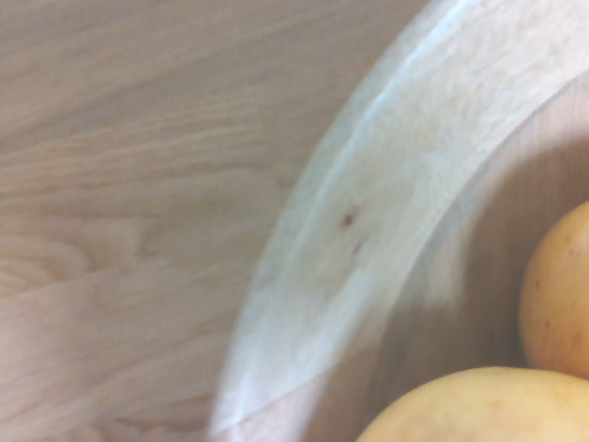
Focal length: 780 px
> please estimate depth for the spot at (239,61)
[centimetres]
Around 25.4 centimetres.
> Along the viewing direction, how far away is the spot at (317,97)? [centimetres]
Around 25.1 centimetres.
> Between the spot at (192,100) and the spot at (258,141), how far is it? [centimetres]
Around 2.5 centimetres.
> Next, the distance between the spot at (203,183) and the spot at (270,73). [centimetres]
Around 4.2 centimetres.
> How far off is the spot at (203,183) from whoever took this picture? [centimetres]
Around 25.5 centimetres.
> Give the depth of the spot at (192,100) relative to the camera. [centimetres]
Around 25.6 centimetres.
